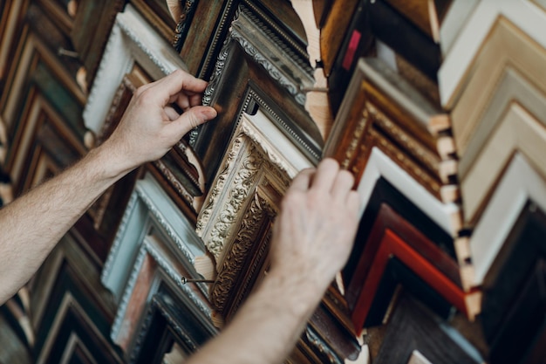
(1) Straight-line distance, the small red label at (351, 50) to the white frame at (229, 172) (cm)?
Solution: 22.8 centimeters
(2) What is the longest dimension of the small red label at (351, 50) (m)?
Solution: 0.041 meters
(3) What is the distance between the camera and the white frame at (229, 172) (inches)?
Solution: 46.0 inches
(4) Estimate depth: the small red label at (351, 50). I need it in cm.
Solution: 102.7 centimeters
